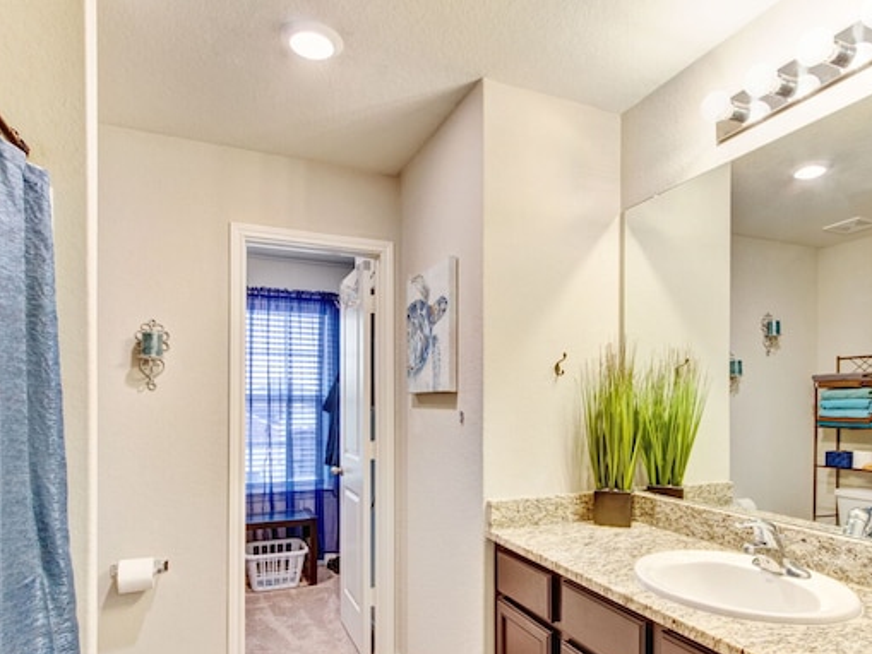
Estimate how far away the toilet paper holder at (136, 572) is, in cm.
237.5
